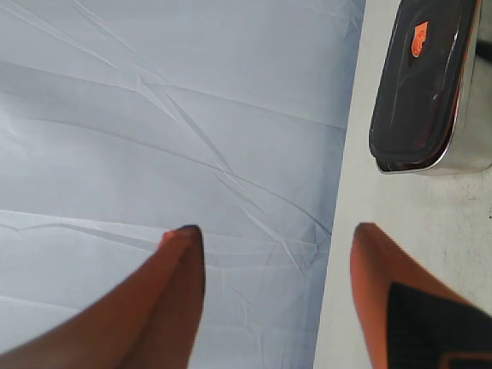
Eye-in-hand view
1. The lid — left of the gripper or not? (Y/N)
N.
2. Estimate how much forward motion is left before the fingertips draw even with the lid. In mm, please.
311 mm.
